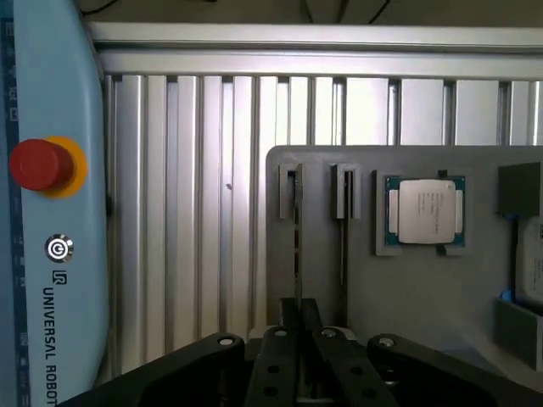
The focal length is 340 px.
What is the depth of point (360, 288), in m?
0.232
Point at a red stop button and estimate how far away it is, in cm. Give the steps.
Location: (40, 164)
Edges: (41, 139), (41, 190)
Size in the image = 190 − 139 = 51 px
Actual size ≈ 2.8 cm
Depth = focal length × actual size / size in the image = 340 × 2.8 / 51 = 18.7 cm
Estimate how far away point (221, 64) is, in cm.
24.0
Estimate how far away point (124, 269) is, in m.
0.244
